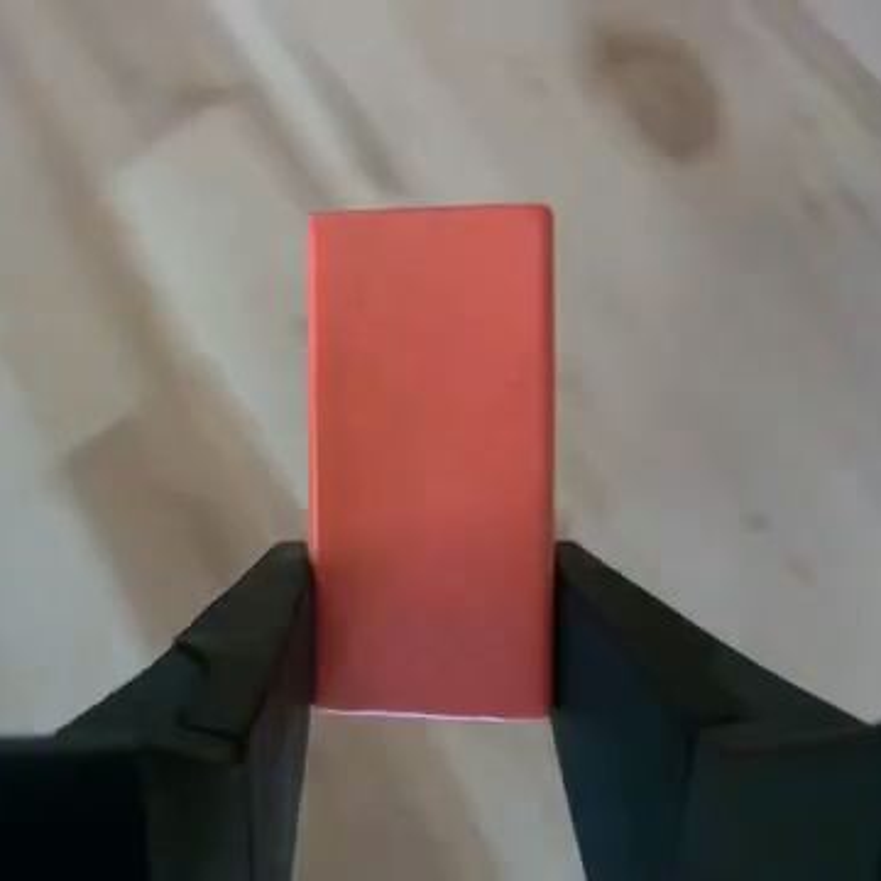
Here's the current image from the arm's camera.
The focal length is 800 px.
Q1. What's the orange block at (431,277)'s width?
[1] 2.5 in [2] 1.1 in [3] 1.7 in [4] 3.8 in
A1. [2]

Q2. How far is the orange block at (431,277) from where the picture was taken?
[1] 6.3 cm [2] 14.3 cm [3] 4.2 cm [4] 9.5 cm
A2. [4]

